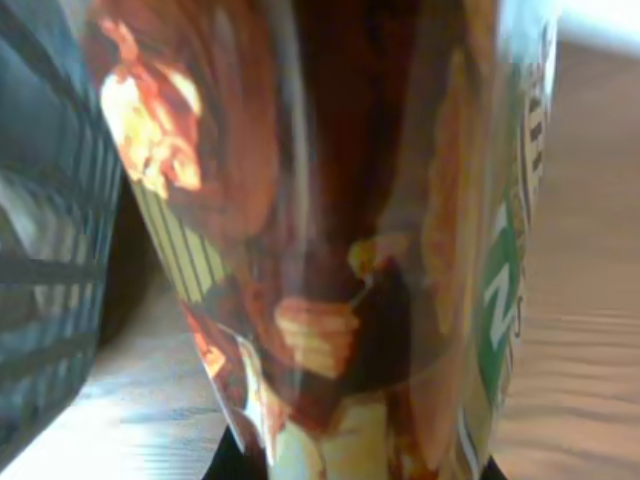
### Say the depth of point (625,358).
37.8 centimeters

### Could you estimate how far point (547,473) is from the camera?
36.4 centimeters

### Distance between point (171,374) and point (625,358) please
34.7 centimeters

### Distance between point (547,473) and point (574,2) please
36.3 centimeters

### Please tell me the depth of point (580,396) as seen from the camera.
37.2 centimeters

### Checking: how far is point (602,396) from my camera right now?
37.3 centimeters

